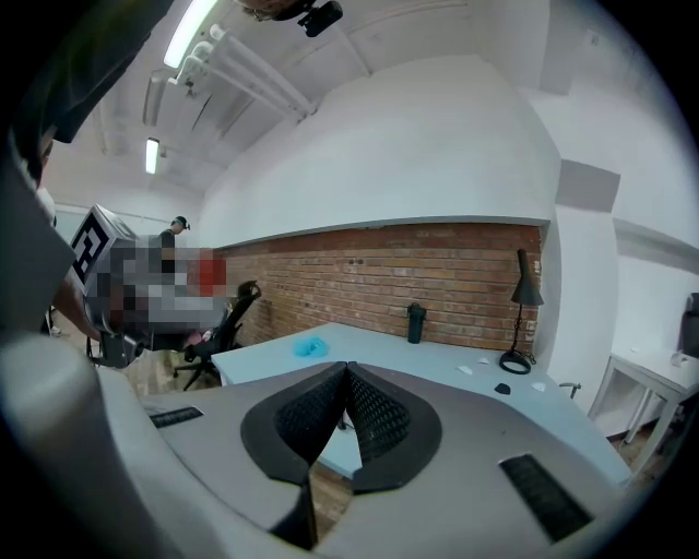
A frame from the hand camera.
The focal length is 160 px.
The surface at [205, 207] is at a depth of 277.2cm.
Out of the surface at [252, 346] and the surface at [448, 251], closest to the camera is the surface at [252, 346].
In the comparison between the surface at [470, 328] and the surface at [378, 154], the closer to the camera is the surface at [470, 328].
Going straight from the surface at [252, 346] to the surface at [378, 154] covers 127.3cm.
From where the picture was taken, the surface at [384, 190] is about 87.2cm away.
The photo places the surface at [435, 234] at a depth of 86.6cm.
